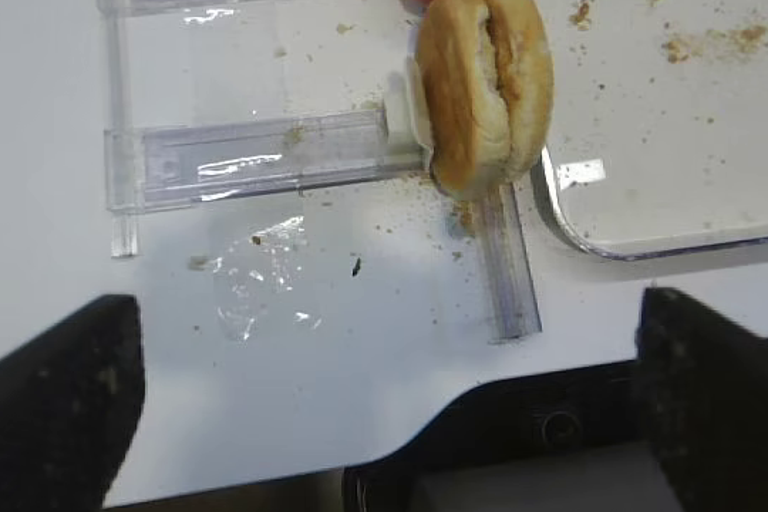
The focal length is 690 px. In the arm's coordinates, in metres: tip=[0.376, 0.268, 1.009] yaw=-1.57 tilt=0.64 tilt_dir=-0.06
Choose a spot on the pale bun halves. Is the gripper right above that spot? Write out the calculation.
Pale bun halves: pixel (485, 97)
Where the gripper would land: (365, 356)
Error right in the image ≈ 0.043 m
Error up in the image ≈ 0.092 m
Image right, in the arm's axes = (cos(yaw), sin(yaw)) = (cos(-1.57), sin(-1.57)) = (0.001, -1.000)
Image up, in the arm's axes = (-sin(yaw), cos(yaw)) = (1.000, 0.001)
Move = error right × image right + error up × image up = 0.043 × (0.001, -1.000) + 0.092 × (1.000, 0.001) = (0.092, -0.043) m
Target = tip + move = (0.376, 0.268) + (0.092, -0.043) = (0.468, 0.225) m
Length of the move = √(0.092² + (-0.043)²) = 0.102 m
Lined up (within 0.02 m)? 0.102 ≥ 0.02, so no
